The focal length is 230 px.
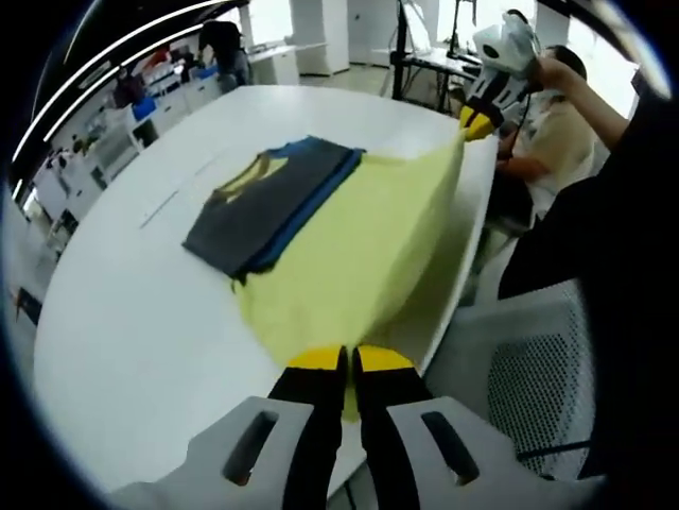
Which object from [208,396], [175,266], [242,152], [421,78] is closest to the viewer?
[208,396]

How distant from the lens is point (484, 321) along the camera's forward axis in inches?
7.80

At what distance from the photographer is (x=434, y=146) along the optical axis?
16.69 inches

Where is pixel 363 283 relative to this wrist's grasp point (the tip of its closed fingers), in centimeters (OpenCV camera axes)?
(1.8, -1.4, 12.6)

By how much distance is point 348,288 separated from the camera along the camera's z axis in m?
0.248

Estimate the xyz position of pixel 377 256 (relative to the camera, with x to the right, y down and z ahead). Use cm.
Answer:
(3.3, 0.8, 26.7)

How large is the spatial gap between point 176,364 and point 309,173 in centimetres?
35.4

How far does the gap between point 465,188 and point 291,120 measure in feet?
1.496

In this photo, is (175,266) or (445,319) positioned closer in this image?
(445,319)

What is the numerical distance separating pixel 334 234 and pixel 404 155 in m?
0.232

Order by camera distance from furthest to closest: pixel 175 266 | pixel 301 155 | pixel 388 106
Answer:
pixel 388 106 > pixel 301 155 > pixel 175 266

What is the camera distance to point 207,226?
31.2 centimetres

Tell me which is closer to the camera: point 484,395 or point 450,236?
point 484,395

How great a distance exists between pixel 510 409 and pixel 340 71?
4.779 m

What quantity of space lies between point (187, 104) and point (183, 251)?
224.2 centimetres

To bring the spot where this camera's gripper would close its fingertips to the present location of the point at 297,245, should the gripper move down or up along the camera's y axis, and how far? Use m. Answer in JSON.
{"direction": "up", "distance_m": 0.056}

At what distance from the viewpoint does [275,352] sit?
0.705ft

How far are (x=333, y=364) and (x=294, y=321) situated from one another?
15.4cm

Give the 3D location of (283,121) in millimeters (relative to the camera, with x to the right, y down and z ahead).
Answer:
(-174, -341, 513)

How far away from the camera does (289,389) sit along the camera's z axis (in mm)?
70

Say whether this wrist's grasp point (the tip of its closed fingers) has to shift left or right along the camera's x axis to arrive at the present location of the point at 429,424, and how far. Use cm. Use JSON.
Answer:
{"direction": "right", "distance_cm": 2.8}

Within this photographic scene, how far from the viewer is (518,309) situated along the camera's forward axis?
16.3 centimetres

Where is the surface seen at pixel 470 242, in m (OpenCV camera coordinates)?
(0.174, -0.010, 0.290)

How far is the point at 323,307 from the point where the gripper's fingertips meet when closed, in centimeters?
11.8

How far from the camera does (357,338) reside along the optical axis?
0.399ft

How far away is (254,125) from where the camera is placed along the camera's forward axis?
51.8 centimetres
